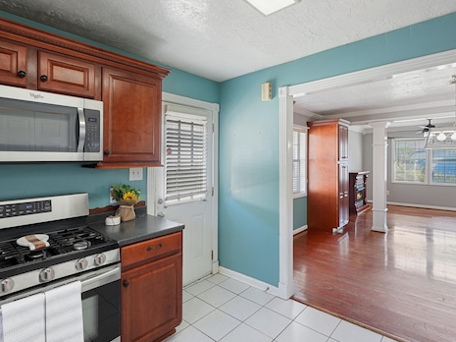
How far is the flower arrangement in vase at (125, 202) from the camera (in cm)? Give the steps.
Opposite edges: (124, 183), (124, 222)
Real size: about 33.2 cm
Size in pixels = 222 - 183 = 39 px
Focal length: about 260 px
Distance = focal length * real size / size in pixels = 260 * 33.2 / 39 = 221.3 cm
